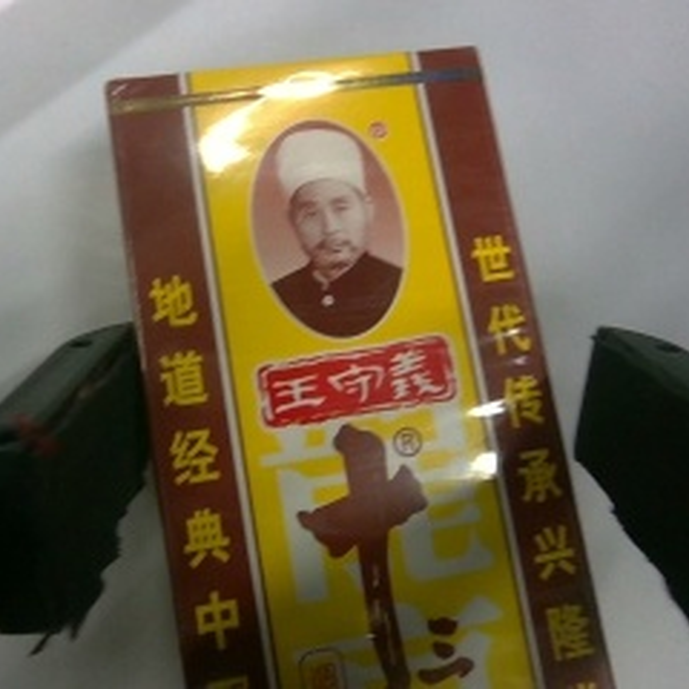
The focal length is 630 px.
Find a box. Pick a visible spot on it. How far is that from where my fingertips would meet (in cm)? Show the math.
Where the fingertips would meet: at (360, 386), depth ≈ 11.4 cm
Box: at (377, 552), depth ≈ 8.6 cm
Forward = object depth - fingertip depth = 8.6 - 11.4 = -2.8 cm
Right of the fingertips ≈ 0.0 cm
Down from the fingertips ≈ 2.1 cm
Distance = √(forward² + right² + down²) = √((-2.8)² + 0.0² + 2.1²) = 3.5 cm
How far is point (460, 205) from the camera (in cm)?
9.5
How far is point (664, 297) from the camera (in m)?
0.122
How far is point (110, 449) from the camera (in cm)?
7.6
